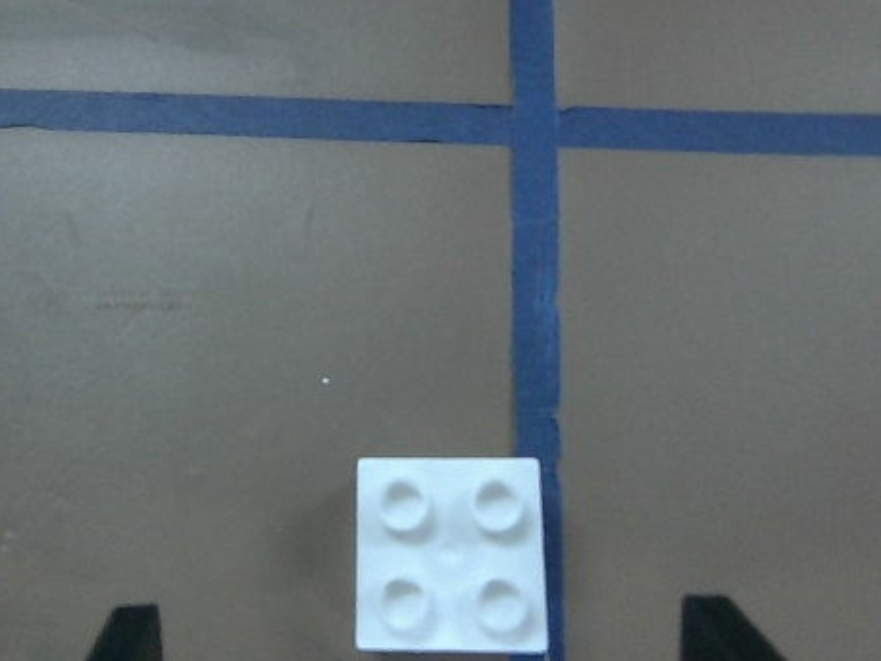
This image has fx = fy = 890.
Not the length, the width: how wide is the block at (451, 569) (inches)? 1.3
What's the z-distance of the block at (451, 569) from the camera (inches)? 6.0
